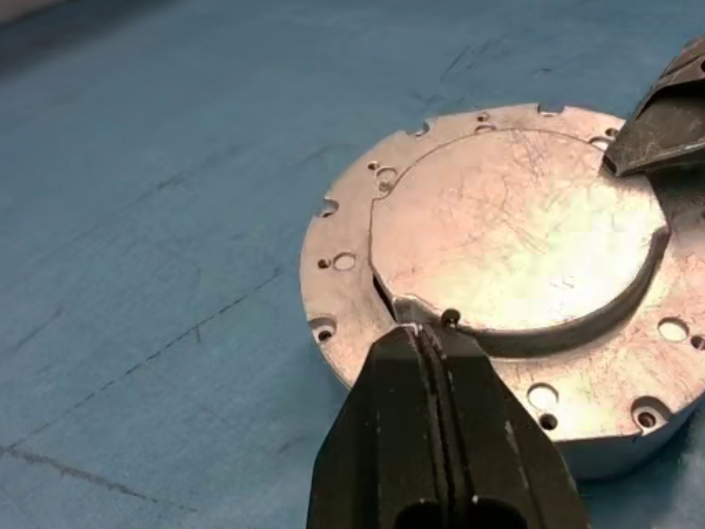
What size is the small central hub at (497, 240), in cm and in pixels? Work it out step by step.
Real size ≈ 6.1 cm
Endpoints: (371, 240), (665, 240)
Size in pixels = 665 - 371 = 294 px
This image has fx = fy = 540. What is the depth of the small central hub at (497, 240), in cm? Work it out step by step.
Depth = focal length * real size / size in pixels = 540 * 6.1 / 294 = 11.2 cm
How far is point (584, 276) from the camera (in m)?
0.106
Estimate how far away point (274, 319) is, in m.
0.170
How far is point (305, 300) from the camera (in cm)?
12.2
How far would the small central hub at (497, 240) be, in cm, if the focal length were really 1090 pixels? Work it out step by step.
Depth = focal length * real size / size in pixels = 1090 * 6.1 / 294 = 22.6 cm
